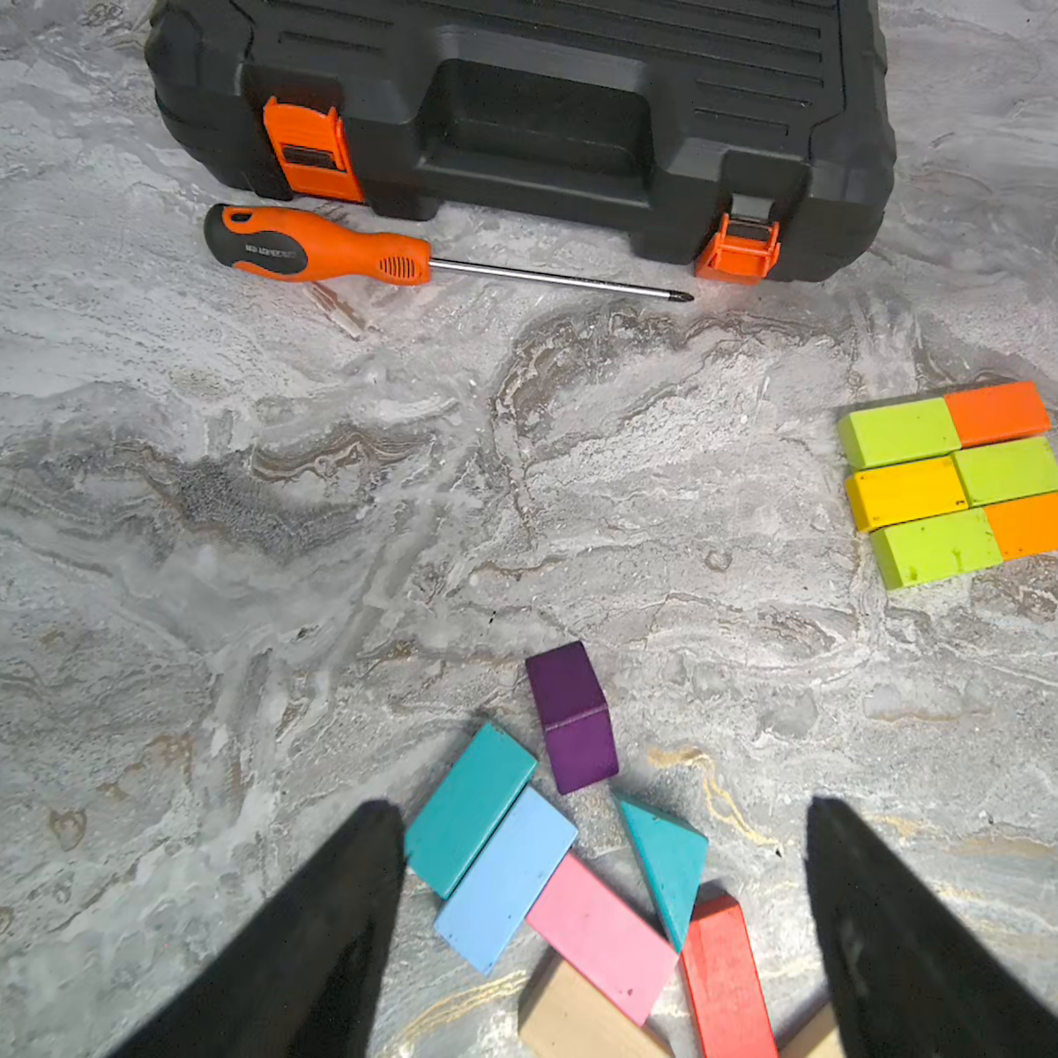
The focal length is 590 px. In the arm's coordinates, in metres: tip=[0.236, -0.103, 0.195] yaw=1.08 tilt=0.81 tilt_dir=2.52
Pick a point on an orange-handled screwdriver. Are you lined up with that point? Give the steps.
Orange-handled screwdriver: pixel (270, 240)
Where the gripper would land if lowered vertically: (554, 762)
Error right in the image ≈ -0.150 m
Error up in the image ≈ 0.232 m
Image right, in the arm's axes = (cos(yaw), sin(yaw)) = (cos(1.08), sin(1.08)) = (0.471, 0.882)
Image up, in the arm's axes = (-sin(yaw), cos(yaw)) = (-0.882, 0.471)
Move = error right * image right + error up * image up = -0.150 * (0.471, 0.882) + 0.232 * (-0.882, 0.471) = (-0.275, -0.023) m
Target = tip + move = (0.236, -0.103) + (-0.275, -0.023) = (-0.039, -0.126) m
Distance to move = sqrt((-0.275)^2 + (-0.023)^2) = 0.276 m
Lined up (within 0.02 m)? 0.276 >= 0.02, so no
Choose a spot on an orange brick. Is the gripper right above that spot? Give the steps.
Orange brick: pixel (1039, 523)
Where the gripper would land if lowered vertically: (554, 762)
Error right in the image ≈ 0.259 m
Error up in the image ≈ 0.109 m
Image right, in the arm's axes = (cos(yaw), sin(yaw)) = (cos(1.08), sin(1.08)) = (0.471, 0.882)
Image up, in the arm's axes = (-sin(yaw), cos(yaw)) = (-0.882, 0.471)
Move = error right * image right + error up * image up = 0.259 * (0.471, 0.882) + 0.109 * (-0.882, 0.471) = (0.026, 0.280) m
Target = tip + move = (0.236, -0.103) + (0.026, 0.280) = (0.262, 0.177) m
Distance to move = sqrt(0.026^2 + 0.280^2) = 0.281 m
Lined up (within 0.02 m)? 0.281 >= 0.02, so no
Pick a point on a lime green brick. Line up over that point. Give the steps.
Lime green brick: pixel (1004, 472)
Where the gripper would land if lowered vertically: (554, 762)
Error right in the image ≈ 0.244 m
Error up in the image ≈ 0.136 m
Image right, in the arm's axes = (cos(yaw), sin(yaw)) = (cos(1.08), sin(1.08)) = (0.471, 0.882)
Image up, in the arm's axes = (-sin(yaw), cos(yaw)) = (-0.882, 0.471)
Move = error right * image right + error up * image up = 0.244 * (0.471, 0.882) + 0.136 * (-0.882, 0.471) = (-0.005, 0.279) m
Target = tip + move = (0.236, -0.103) + (-0.005, 0.279) = (0.231, 0.176) m
Distance to move = sqrt((-0.005)^2 + 0.279^2) = 0.279 m
Lined up to begin with (within 0.02 m)? 0.279 >= 0.02, so no
